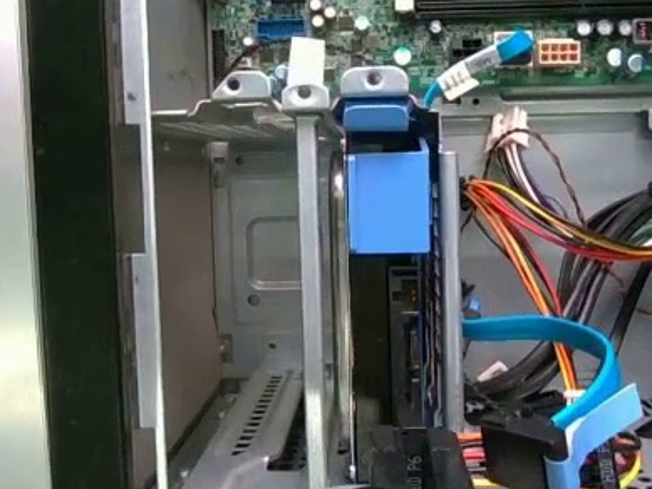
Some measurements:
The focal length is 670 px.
Prompt: Is pixel (x=525, y=72) farther from the camera than pixel (x=518, y=216)? Return JSON.
Response: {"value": true}

Prompt: Is pixel (x=488, y=143) farther from the camera than pixel (x=309, y=365)? Return JSON.
Response: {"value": true}

Prompt: What's the distance from my viewpoint to pixel (x=354, y=231) (inches)? Return JSON.
Response: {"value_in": 6.8}

Prompt: distance from camera to pixel (x=146, y=108) (inches)? Return JSON.
Response: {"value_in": 6.5}

Prompt: Quick sanity check: pixel (x=322, y=260) more than 20 inches out from the camera? Return JSON.
Response: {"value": false}

